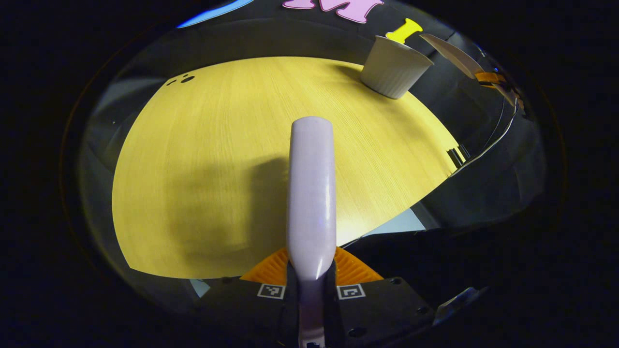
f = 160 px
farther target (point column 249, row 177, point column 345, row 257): Point column 249, row 177
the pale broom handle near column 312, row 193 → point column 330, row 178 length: 2.1 cm
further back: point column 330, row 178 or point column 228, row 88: Point column 228, row 88
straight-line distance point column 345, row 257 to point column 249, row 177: 16.7 cm
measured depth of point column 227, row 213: 17.7 cm
